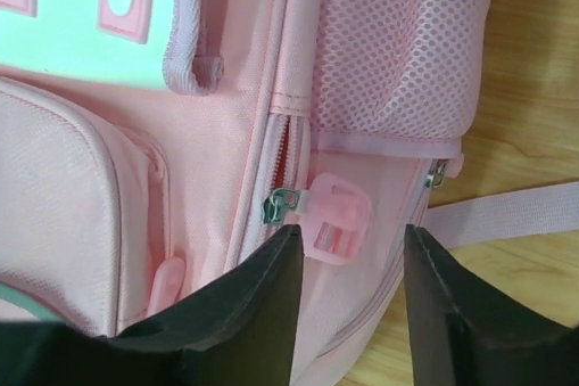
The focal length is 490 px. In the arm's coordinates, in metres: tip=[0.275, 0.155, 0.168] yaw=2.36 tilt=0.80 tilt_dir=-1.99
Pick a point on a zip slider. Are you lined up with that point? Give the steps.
Zip slider: pixel (331, 207)
Where the gripper would land if lowered straight down: (393, 198)
Offset right in the image ≈ -0.020 m
Offset up in the image ≈ -0.001 m
Image right, in the arm's axes = (cos(yaw), sin(yaw)) = (cos(2.36), sin(2.36)) = (-0.710, 0.704)
Image up, in the arm's axes = (-sin(yaw), cos(yaw)) = (-0.704, -0.710)
Move = offset right · image right + offset up · image up = -0.020 · (-0.710, 0.704) + (-0.001) · (-0.704, -0.710) = (0.015, -0.013) m
Goal = tip + move = (0.275, 0.155) + (0.015, -0.013) = (0.290, 0.142) m
Distance to move = √(0.015² + (-0.013)²) = 0.01985 m
Lined up (within 0.02 m)? 0.01985 < 0.02, so yes
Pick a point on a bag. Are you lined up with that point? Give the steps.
Bag: pixel (171, 97)
Where the gripper would land if lowered straight down: (393, 198)
Offset right in the image ≈ -0.071 m
Offset up in the image ≈ 0.043 m
Image right, in the arm's axes = (cos(yaw), sin(yaw)) = (cos(2.36), sin(2.36)) = (-0.710, 0.704)
Image up, in the arm's axes = (-sin(yaw), cos(yaw)) = (-0.704, -0.710)
Move = offset right · image right + offset up · image up = -0.071 · (-0.710, 0.704) + 0.043 · (-0.704, -0.710) = (0.020, -0.081) m
Goal = tip + move = (0.275, 0.155) + (0.020, -0.081) = (0.295, 0.074) m
Distance to move = √(0.020² + (-0.081)²) = 0.083 m
Lined up (within 0.02 m)? 0.083 ≥ 0.02, so no
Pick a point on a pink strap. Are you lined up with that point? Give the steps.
Pink strap: pixel (567, 207)
Where the gripper would land if lowered straight down: (393, 198)
Offset right in the image ≈ 0.074 m
Offset up in the image ≈ -0.017 m
Image right, in the arm's axes = (cos(yaw), sin(yaw)) = (cos(2.36), sin(2.36)) = (-0.710, 0.704)
Image up, in the arm's axes = (-sin(yaw), cos(yaw)) = (-0.704, -0.710)
Move = offset right · image right + offset up · image up = 0.074 · (-0.710, 0.704) + (-0.017) · (-0.704, -0.710) = (-0.041, 0.064) m
Goal = tip + move = (0.275, 0.155) + (-0.041, 0.064) = (0.234, 0.219) m
Distance to move = √((-0.041)² + 0.064²) = 0.076 m
Lined up (within 0.02 m)? 0.076 ≥ 0.02, so no
